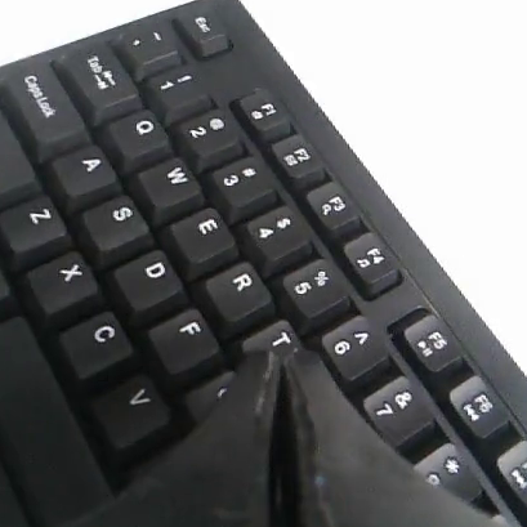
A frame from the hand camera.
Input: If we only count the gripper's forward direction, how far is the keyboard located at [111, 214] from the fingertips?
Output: Only counting the approach direction, the keyboard located at [111, 214] is forward of the fingertip plane by 6.6 centimetres.
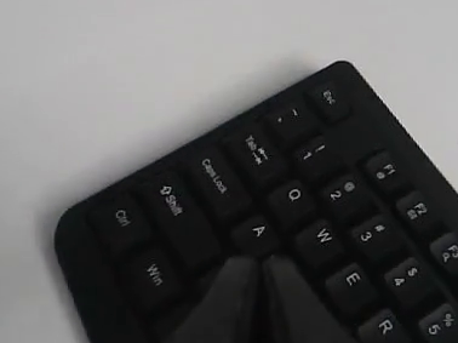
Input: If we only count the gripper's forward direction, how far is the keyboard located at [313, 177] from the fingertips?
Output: Only counting the approach direction, the keyboard located at [313, 177] is forward of the fingertip plane by 11.1 centimetres.
